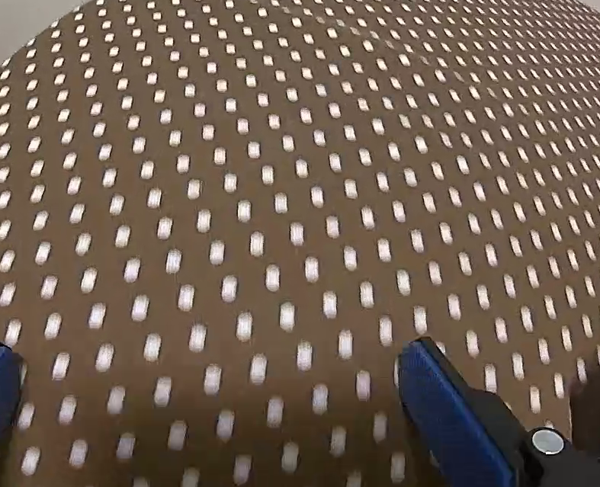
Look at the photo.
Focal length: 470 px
Q: distance between point (50, 406) and point (101, 228), in centimeters?
5.3cm
Distance of point (375, 47) from the lens, in centimeters?
19.7cm
Which one is deeper in the image, point (49, 270) or point (428, 193)?
point (428, 193)
